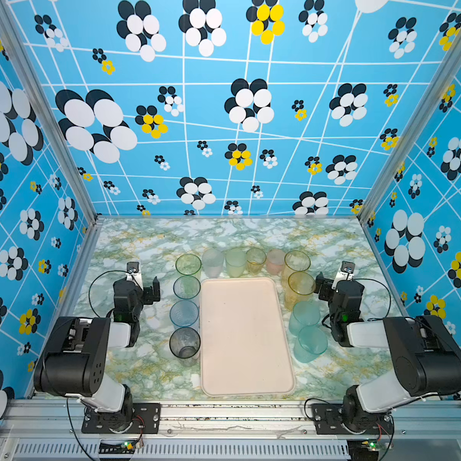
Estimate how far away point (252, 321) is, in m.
0.931
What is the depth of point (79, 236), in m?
1.187
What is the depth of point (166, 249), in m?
1.121
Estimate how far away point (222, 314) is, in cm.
93.5
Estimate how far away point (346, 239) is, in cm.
114.4
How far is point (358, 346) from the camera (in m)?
0.664
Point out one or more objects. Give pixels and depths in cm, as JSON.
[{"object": "blue clear glass", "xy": [185, 312], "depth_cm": 86.4}, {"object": "dark grey clear glass", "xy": [184, 346], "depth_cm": 86.4}, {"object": "teal glass", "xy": [309, 345], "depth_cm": 87.3}]
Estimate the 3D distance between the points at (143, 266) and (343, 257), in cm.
76.8
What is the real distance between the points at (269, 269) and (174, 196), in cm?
49.6
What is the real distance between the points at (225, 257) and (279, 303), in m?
0.239
